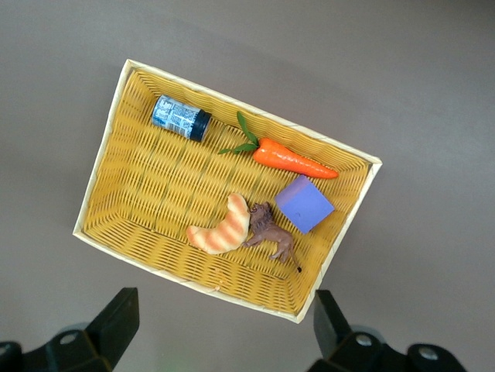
The yellow basket at (158, 182) has a width of 0.385 meters.
